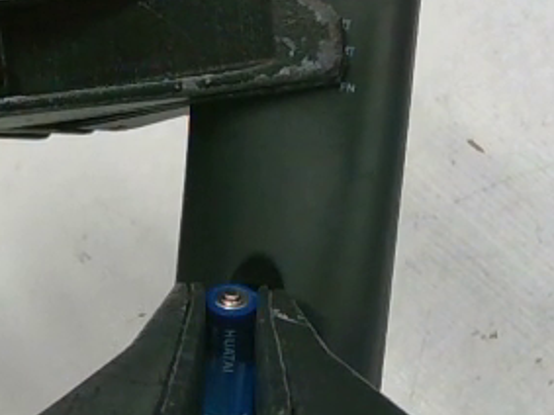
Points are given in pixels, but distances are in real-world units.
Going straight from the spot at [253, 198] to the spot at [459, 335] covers 0.26 metres.
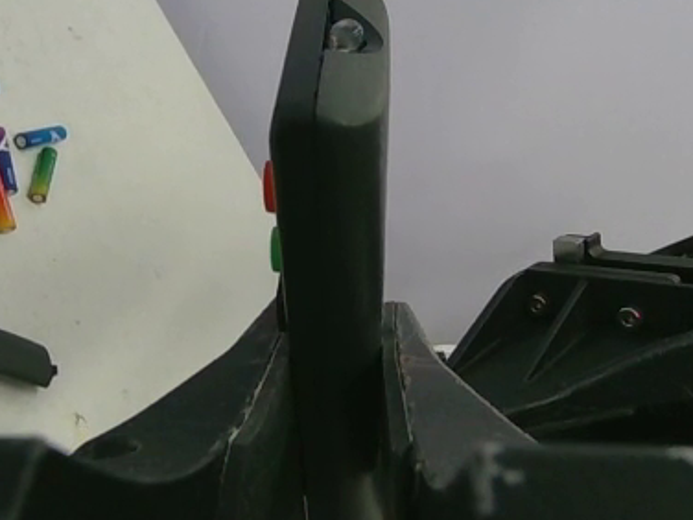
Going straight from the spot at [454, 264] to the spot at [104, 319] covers 0.46 metres.
